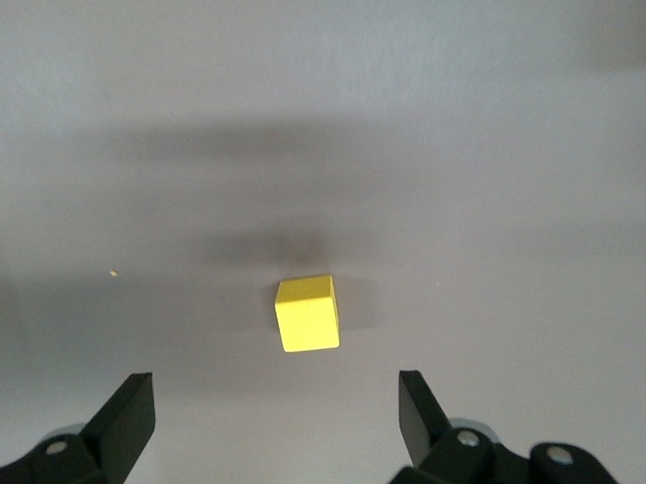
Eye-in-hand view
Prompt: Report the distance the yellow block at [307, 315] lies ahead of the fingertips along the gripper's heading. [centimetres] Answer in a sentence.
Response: Moving straight along its axis, the tool tip reaches the level of the yellow block at [307, 315] after 19.7 centimetres.

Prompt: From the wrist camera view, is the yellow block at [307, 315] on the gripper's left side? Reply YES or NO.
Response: NO

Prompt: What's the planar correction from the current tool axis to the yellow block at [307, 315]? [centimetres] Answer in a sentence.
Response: To center the yellow block at [307, 315] on the tool axis, the gripper moves 1.5 centimetres right and 4.0 centimetres down.

